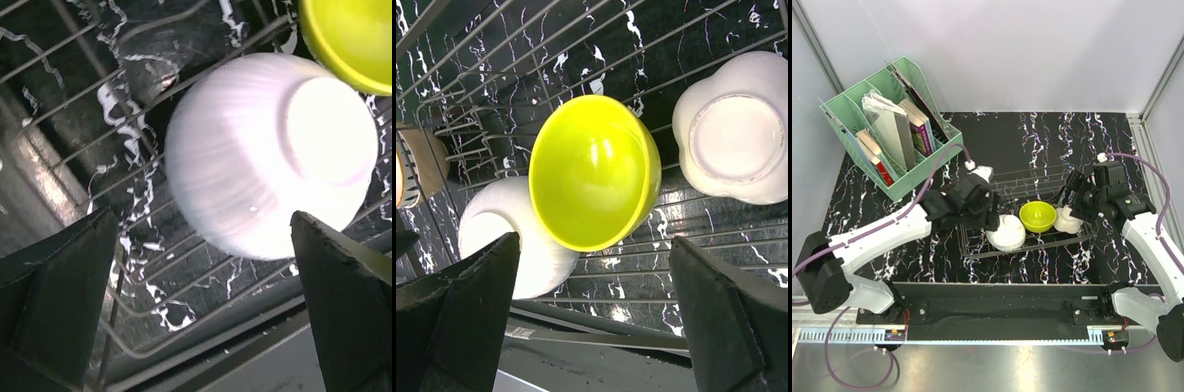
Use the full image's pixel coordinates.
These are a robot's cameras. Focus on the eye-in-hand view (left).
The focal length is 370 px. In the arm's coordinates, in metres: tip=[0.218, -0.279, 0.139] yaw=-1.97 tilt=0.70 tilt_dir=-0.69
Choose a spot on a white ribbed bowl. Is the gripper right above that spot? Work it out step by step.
White ribbed bowl: at (270, 151)
Going straight down, the gripper lands at: (191, 196)
Offset right in the image ~ 0.030 m
Offset up in the image ~ 0.024 m
Image right, in the arm's axes = (cos(yaw), sin(yaw)) = (cos(-1.97), sin(-1.97)) = (-0.389, -0.921)
Image up, in the arm's axes = (-sin(yaw), cos(yaw)) = (0.921, -0.389)
Move = offset right * image right + offset up * image up = 0.030 * (-0.389, -0.921) + 0.024 * (0.921, -0.389) = (0.010, -0.037) m
Goal = tip + move = (0.218, -0.279) + (0.010, -0.037) = (0.228, -0.316) m
Distance to move = sqrt(0.010**2 + (-0.037)**2) = 0.038 m
Lined up (within 0.02 m)? 0.038 >= 0.02, so no
